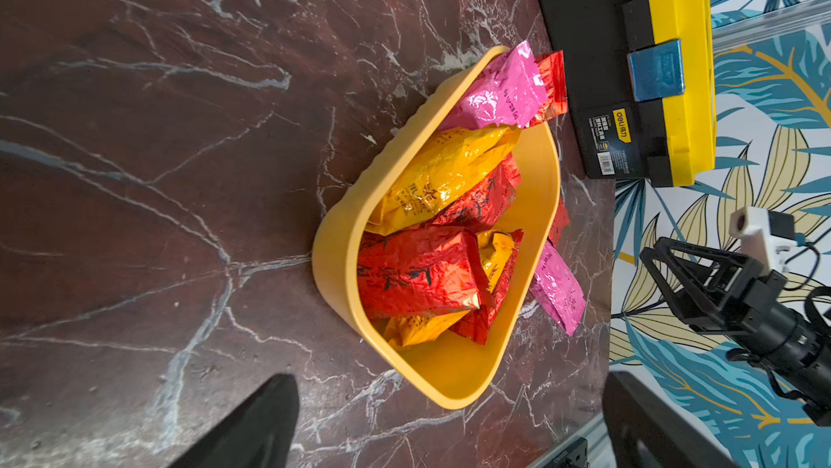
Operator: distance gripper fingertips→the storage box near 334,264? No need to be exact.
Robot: about 9 cm
